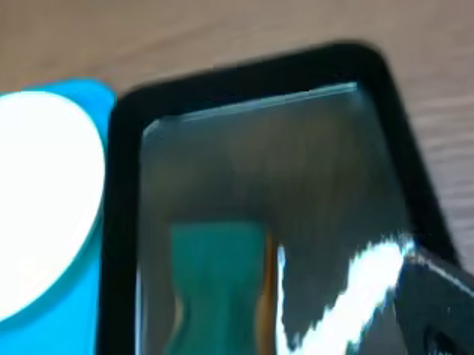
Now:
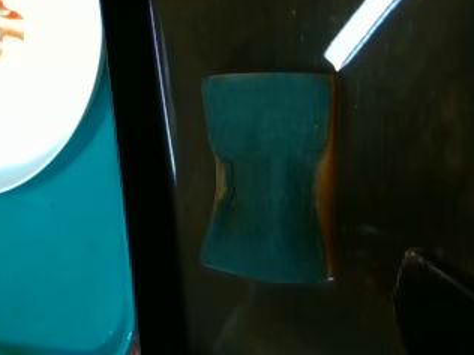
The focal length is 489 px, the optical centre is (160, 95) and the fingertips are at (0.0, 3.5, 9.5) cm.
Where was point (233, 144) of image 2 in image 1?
[191, 277]
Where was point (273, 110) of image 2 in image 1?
[223, 249]
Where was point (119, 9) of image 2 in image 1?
[118, 180]
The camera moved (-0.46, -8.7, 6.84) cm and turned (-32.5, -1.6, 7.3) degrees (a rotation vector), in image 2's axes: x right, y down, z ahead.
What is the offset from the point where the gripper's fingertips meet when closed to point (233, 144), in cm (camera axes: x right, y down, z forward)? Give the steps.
In image 1: (191, 277)
Lens distortion: small
Without the rotation = (191, 277) rotated by (32.5, 1.6, -7.3) degrees = (208, -15)
Disparity in y = -15 - 144 = -159 px
Pixels from centre = -15 - 95 = -110 px
Depth = (focal length * move down - pixels from centre * move ahead) / disparity = (489 * (-8.7) - (-110) * 6.84) / (-159) = (-4254.3 - (-752.4)) / (-159) = -3501.9 / (-159) = 22.0 cm
Right of the camera = (x - centre x) * depth / focal length = (233 - 160) * 22.0 / 489 = 3.3 cm
Down from the camera = (y - centre y) * depth / focal length = (144 - 95) * 22.0 / 489 = 2.2 cm
Offset = (right, down, depth) - fingertips = (3.3, 2.2, 22.0) - (0.0, 3.5, 9.5) = (3.3, -1.3, 12.5) cm
If I closed now, would that point be between the fingertips? no
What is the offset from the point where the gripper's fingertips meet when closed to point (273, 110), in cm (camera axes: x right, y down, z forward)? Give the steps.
In image 1: (223, 249)
Lens distortion: small
Without the rotation = (223, 249) rotated by (32.5, 1.6, -7.3) degrees = (238, -46)
Disparity in y = -46 - 110 = -156 px
Pixels from centre = -46 - 95 = -141 px
Depth = (focal length * move down - pixels from centre * move ahead) / disparity = (489 * (-8.7) - (-141) * 6.84) / (-156) = (-4254.3 - (-964.44)) / (-156) = -3289.86 / (-156) = 21.1 cm
Right of the camera = (x - centre x) * depth / focal length = (273 - 160) * 21.1 / 489 = 4.9 cm
Down from the camera = (y - centre y) * depth / focal length = (110 - 95) * 21.1 / 489 = 0.6 cm
Offset = (right, down, depth) - fingertips = (4.9, 0.6, 21.1) - (0.0, 3.5, 9.5) = (4.9, -2.9, 11.6) cm
If I closed now, would that point be between the fingertips? no
